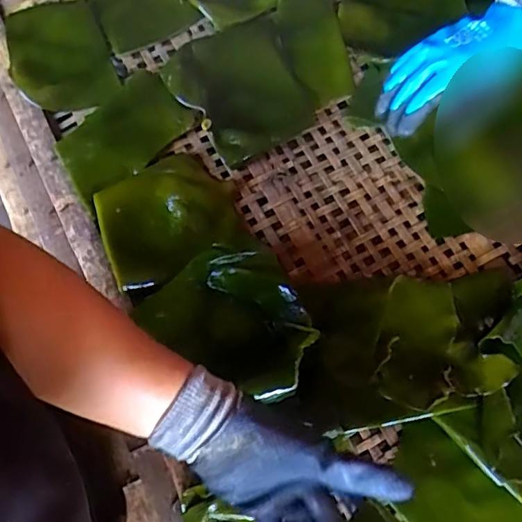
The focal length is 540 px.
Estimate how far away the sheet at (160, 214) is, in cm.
62.7
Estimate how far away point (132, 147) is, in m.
0.656
